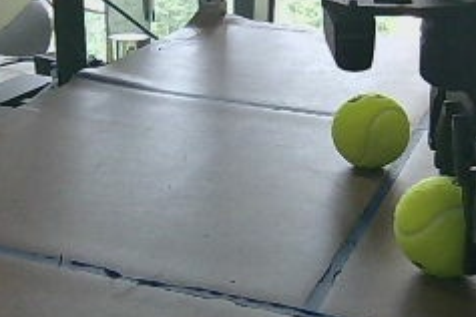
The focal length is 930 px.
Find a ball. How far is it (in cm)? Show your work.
Location: (368, 125)
Edges: (336, 147), (404, 113)
Size in the image = √((404 - 336)² + (147 - 113)²) = 76 px
Actual size ≈ 6.5 cm
Depth = focal length · actual size / size in the image = 930 · 6.5 / 76 = 79.5 cm
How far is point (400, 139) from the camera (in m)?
0.802
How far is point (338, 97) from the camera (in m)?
1.030
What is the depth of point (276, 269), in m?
0.637
